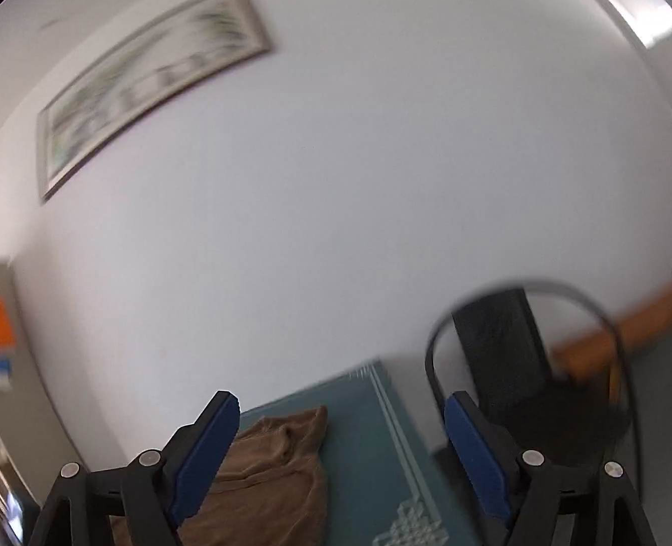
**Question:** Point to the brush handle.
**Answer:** No brush handle in view, so I can't say.

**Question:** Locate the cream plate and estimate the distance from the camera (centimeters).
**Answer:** No cream plate in view, so I can't say.

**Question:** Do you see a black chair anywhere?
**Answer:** yes

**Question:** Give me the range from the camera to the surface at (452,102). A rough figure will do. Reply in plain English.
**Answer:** The depth is 80 cm.

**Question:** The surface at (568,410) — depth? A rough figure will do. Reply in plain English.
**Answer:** 57 cm from the camera.

